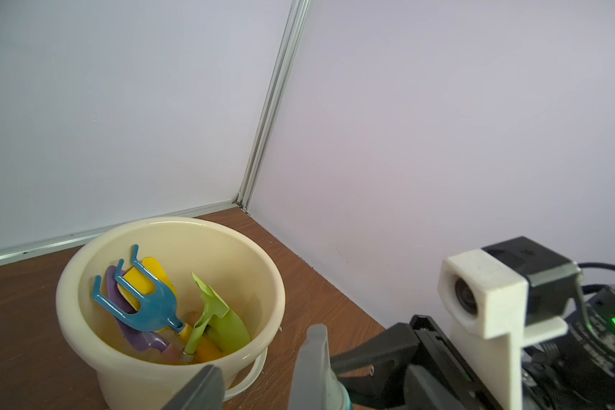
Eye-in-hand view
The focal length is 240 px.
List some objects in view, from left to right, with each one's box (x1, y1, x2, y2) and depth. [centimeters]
1. blue toy rake: [92, 244, 185, 333]; 30.0 cm
2. purple toy shovel: [106, 266, 181, 363]; 28.6 cm
3. yellow plastic toy: [118, 257, 193, 343]; 29.9 cm
4. green toy shovel: [184, 272, 251, 355]; 30.6 cm
5. yellow plastic toy: [195, 335, 224, 363]; 31.6 cm

